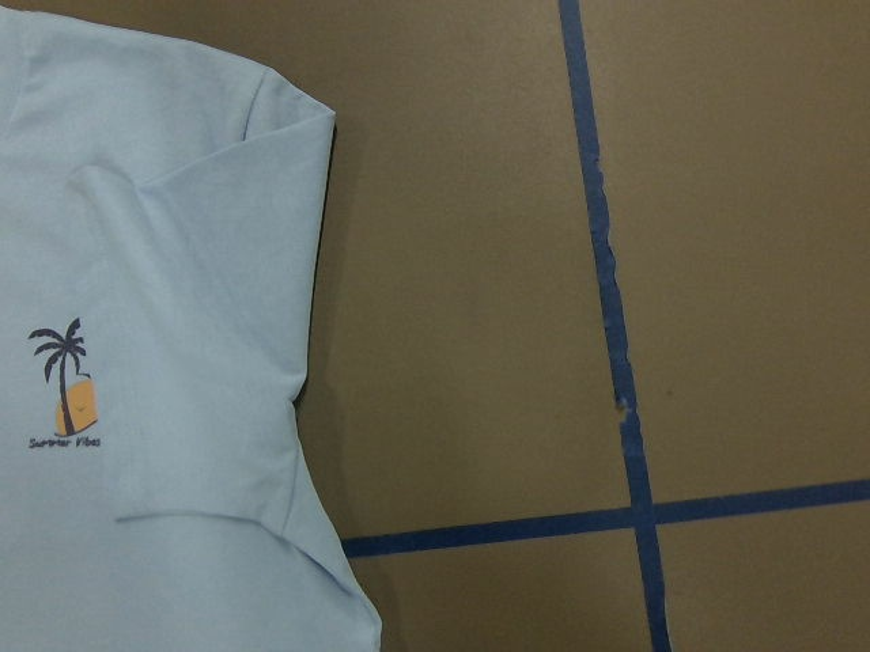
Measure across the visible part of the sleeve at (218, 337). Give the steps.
True size ≈ 11.7 cm
Edge pixels: (91, 345), (308, 333)
Size in the image = √((308 − 91)² + (345 − 333)²) = 217 px
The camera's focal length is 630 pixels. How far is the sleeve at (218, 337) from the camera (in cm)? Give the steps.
Distance from the camera = focal length × true size ÷ size in the image = 630 × 11.7 ÷ 217 = 34.0 cm
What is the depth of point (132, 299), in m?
0.329
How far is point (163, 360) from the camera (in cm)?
32.4
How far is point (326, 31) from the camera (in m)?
0.333
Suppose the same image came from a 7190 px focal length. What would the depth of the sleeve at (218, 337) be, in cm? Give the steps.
Distance from the camera = focal length × true size ÷ size in the image = 7190 × 11.7 ÷ 217 = 387.7 cm
